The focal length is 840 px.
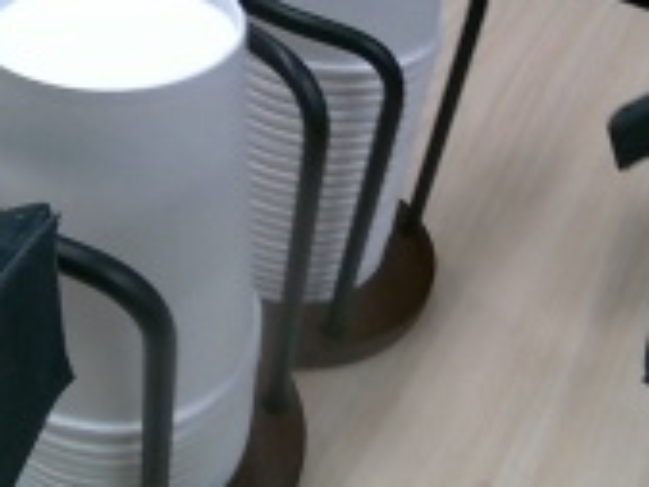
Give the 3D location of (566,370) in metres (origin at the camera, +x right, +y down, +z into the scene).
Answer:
(0.088, 0.046, 0.314)

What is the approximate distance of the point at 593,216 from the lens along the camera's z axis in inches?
15.07

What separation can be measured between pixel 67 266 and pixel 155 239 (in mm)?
27

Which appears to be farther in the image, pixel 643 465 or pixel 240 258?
pixel 643 465

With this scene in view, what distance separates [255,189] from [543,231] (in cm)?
15.7

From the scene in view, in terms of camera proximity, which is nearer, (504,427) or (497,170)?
(504,427)

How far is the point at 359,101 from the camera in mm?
242

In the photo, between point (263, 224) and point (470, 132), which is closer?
point (263, 224)

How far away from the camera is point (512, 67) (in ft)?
1.542

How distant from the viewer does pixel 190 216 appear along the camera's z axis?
169 millimetres

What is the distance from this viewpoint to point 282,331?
243mm

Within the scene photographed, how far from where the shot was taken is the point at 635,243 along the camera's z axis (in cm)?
37.4

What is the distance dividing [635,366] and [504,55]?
22.1cm

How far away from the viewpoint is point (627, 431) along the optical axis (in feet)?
0.978

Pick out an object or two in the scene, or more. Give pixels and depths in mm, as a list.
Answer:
- top cup (117,132): 148 mm

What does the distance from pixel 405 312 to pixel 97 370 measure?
0.146 metres

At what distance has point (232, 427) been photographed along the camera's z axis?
228 mm

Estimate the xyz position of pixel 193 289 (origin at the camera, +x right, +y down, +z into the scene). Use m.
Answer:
(-0.029, 0.010, 0.181)
